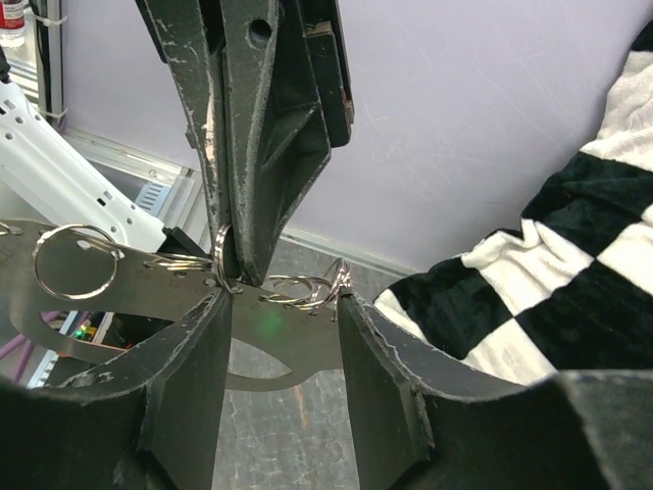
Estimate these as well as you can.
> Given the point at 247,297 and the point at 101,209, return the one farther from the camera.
the point at 101,209
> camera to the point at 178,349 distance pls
88 mm
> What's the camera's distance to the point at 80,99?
644 mm
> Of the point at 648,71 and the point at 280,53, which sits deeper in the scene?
the point at 648,71
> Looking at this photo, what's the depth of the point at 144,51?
593 mm
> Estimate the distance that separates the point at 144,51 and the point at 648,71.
638 mm
